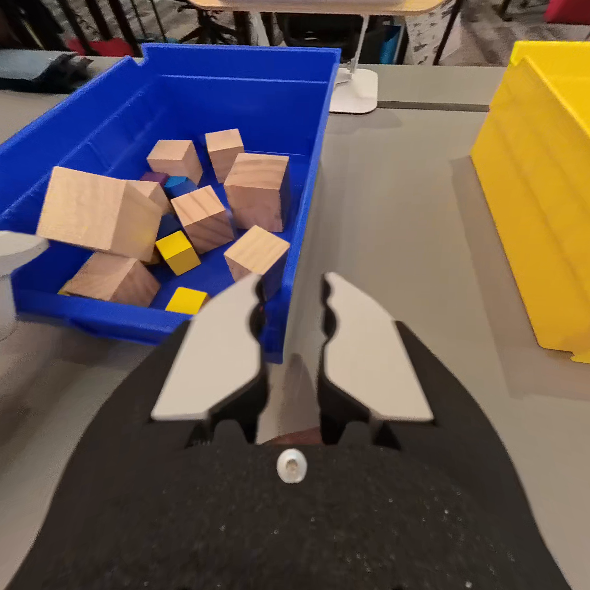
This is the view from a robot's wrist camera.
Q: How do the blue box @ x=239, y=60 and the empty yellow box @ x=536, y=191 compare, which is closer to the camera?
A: empty yellow box
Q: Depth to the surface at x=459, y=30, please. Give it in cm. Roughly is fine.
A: 162
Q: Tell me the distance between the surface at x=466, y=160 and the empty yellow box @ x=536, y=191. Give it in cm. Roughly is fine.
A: 15
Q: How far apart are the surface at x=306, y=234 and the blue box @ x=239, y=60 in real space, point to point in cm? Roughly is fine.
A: 20
